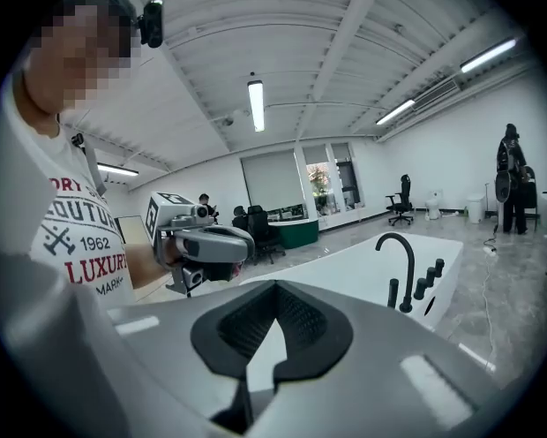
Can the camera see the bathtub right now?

yep

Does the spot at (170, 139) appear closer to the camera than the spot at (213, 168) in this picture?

yep

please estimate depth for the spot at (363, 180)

3.63 metres

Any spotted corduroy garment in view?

nope

